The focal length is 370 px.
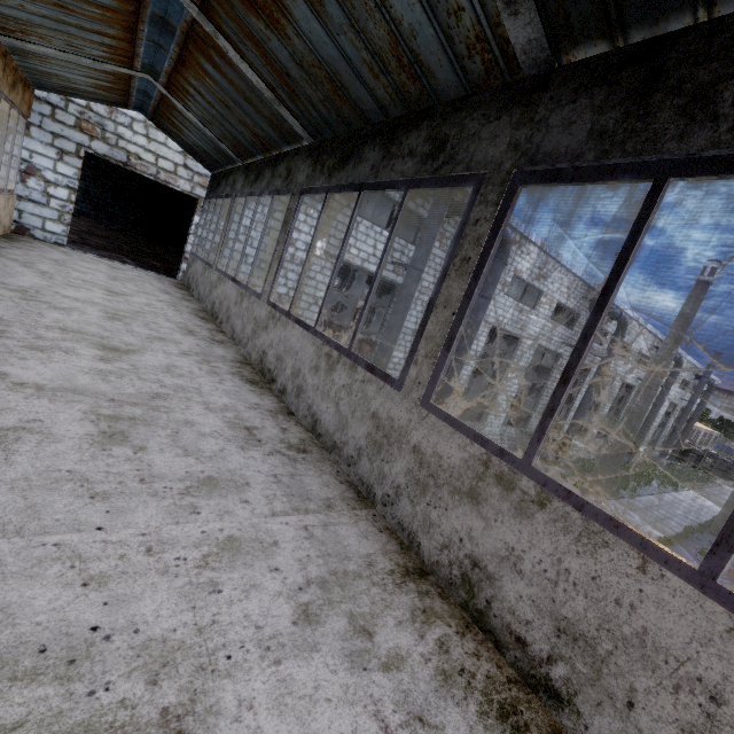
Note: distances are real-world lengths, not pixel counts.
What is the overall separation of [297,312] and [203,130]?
5.98m

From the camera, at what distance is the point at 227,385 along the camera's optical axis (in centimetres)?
381

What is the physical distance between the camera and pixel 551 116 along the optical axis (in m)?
2.03

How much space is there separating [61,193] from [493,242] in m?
10.1

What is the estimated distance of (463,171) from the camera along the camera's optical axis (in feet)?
8.11

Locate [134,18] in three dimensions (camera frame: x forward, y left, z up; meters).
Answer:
(4.20, 2.66, 3.99)

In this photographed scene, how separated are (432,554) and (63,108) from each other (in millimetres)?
10918

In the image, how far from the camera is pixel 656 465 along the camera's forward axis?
3778cm

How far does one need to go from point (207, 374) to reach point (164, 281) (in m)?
6.44

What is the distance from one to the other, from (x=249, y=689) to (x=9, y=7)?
7.08 meters

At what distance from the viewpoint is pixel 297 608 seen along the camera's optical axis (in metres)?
1.59

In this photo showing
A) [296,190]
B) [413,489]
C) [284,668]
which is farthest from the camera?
[296,190]

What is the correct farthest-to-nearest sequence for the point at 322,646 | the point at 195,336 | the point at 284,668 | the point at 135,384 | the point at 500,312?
the point at 500,312
the point at 195,336
the point at 135,384
the point at 322,646
the point at 284,668

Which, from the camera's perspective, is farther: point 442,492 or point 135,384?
point 135,384

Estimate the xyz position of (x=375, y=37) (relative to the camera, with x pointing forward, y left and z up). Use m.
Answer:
(2.63, -0.06, 2.37)

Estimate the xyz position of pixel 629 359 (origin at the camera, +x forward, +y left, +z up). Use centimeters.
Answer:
(2778, -1984, 56)

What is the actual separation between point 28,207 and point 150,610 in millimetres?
10235

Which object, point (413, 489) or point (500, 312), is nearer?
point (413, 489)

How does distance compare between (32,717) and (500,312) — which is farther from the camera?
(500,312)

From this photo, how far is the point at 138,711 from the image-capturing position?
1.07 meters

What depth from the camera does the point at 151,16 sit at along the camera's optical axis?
4.11 metres

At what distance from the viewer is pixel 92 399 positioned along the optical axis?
261 centimetres

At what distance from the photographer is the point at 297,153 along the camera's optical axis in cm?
494
